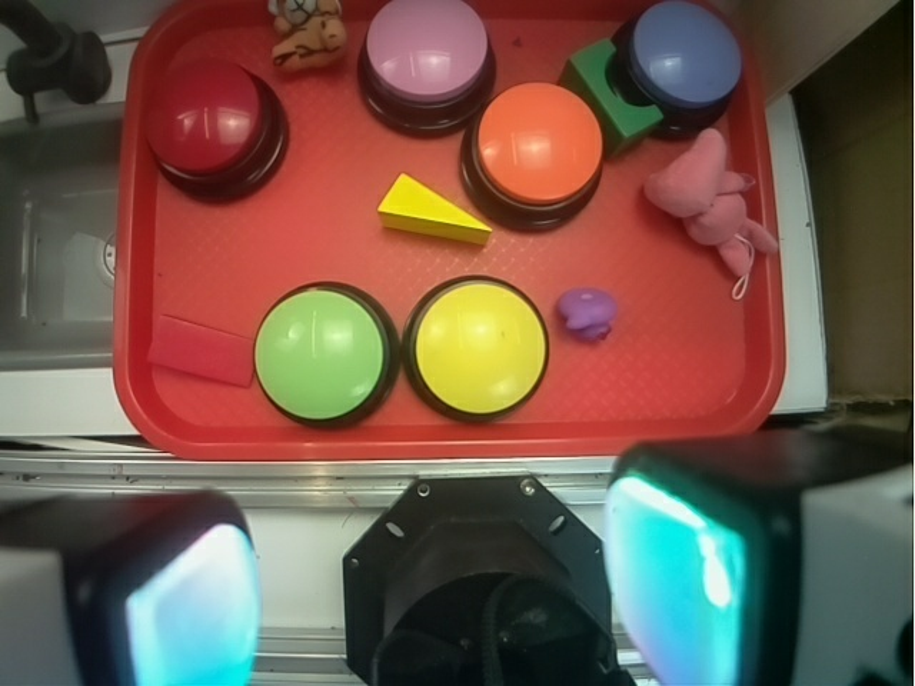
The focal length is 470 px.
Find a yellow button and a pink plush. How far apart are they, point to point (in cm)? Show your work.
Yellow button: at (476, 350), depth: about 25.7 cm
Pink plush: at (706, 197), depth: about 25.9 cm
Offset across the image: about 15.7 cm
Depth offset = 25.9 - 25.7 = 0.2 cm
Distance = sqrt(offset across the image^2 + depth offset^2) = sqrt(15.7^2 + 0.2^2) = 15.7 cm
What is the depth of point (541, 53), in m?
0.300
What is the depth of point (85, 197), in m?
0.290
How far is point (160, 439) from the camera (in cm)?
27.2
